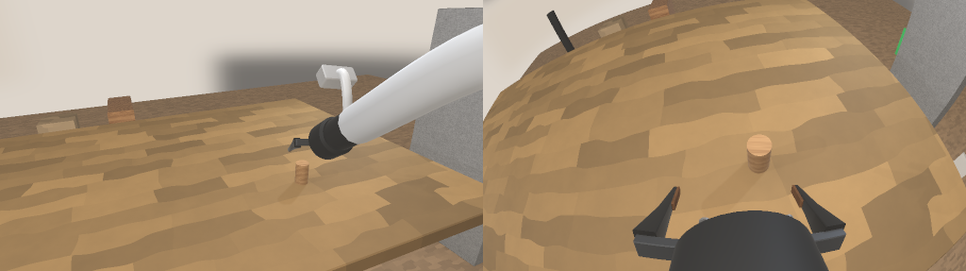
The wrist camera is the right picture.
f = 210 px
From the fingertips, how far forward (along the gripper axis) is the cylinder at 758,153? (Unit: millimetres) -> Approximately 93 mm.
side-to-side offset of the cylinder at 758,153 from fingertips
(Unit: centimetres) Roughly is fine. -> Right by 3 cm.
